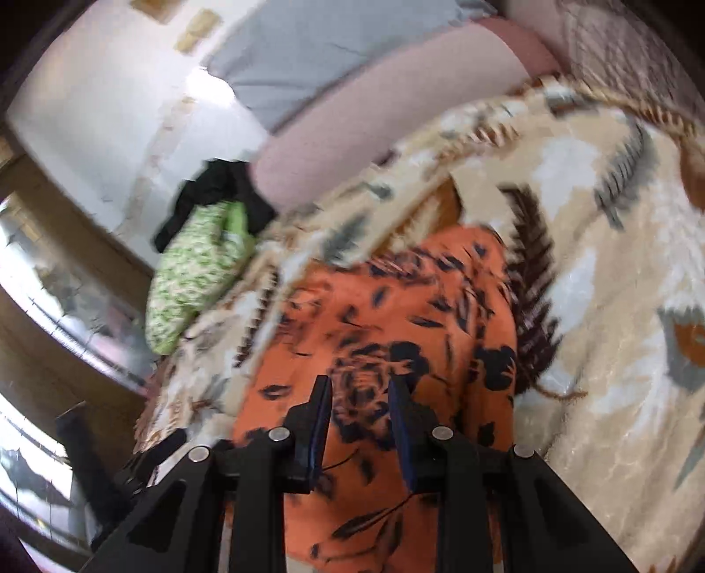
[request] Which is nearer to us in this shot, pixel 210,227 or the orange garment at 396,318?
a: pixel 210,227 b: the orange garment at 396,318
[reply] b
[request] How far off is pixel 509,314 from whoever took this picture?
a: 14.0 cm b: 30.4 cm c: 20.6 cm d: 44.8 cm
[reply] a
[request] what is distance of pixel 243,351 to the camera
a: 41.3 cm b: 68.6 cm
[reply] a
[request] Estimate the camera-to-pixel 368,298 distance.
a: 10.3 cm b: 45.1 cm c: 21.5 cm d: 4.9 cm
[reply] c
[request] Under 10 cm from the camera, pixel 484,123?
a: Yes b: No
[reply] b
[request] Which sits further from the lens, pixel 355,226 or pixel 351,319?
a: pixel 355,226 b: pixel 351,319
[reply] a
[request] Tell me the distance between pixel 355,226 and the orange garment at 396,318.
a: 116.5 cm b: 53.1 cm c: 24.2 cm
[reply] c
